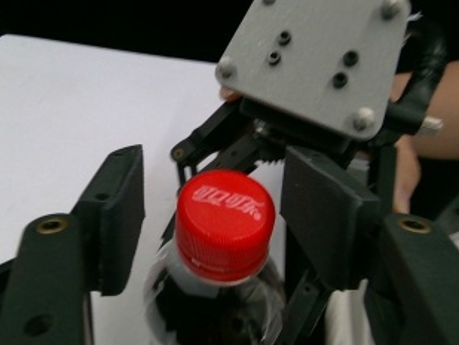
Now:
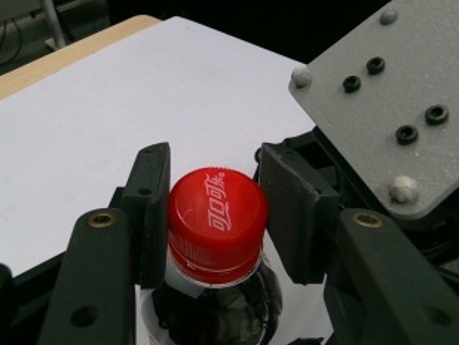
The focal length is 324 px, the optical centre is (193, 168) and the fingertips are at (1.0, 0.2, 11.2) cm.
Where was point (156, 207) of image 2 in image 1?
[112, 212]
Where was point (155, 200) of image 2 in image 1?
[110, 205]
